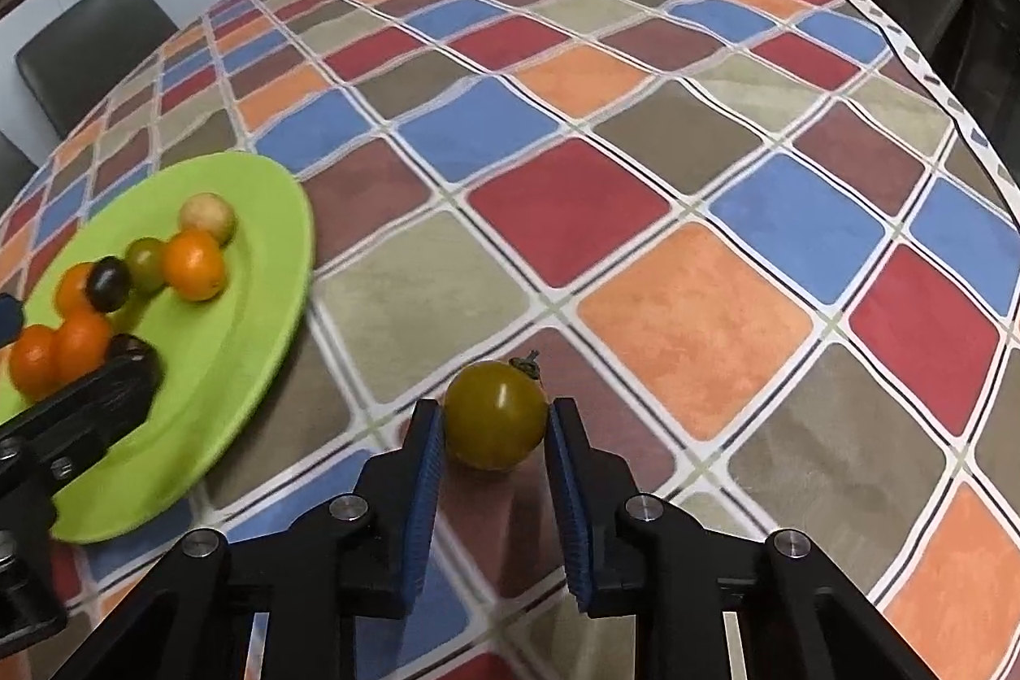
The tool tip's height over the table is 2.6 cm.
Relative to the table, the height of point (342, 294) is 0.0 cm.
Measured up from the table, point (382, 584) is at 7.2 cm.
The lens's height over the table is 14.9 cm.
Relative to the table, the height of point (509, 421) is 3.7 cm.
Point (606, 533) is 6.1 cm above the table.
